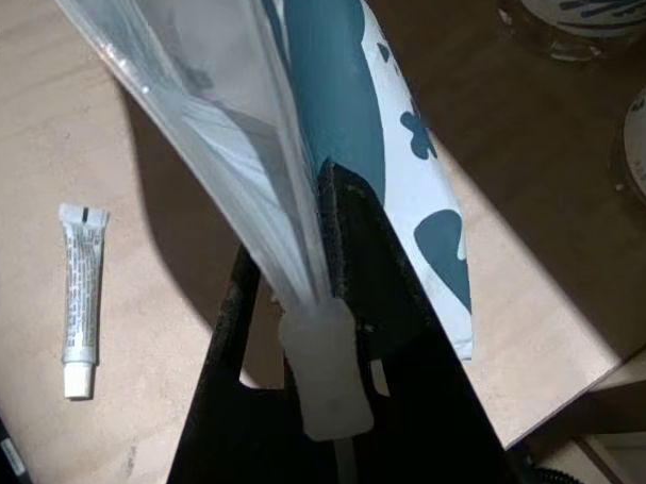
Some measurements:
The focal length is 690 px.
The surface at (624, 422) appears at a camera distance of 24.7 centimetres.
The surface at (137, 315) lies at a distance from the surface at (79, 59) of about 12.0 centimetres.
The depth of the surface at (59, 67) is 28.9 centimetres.
distance from the surface at (506, 285) to the surface at (59, 67) is roughly 20.9 centimetres
The vector from the surface at (624, 422) to the surface at (76, 473) has a length of 19.3 centimetres.
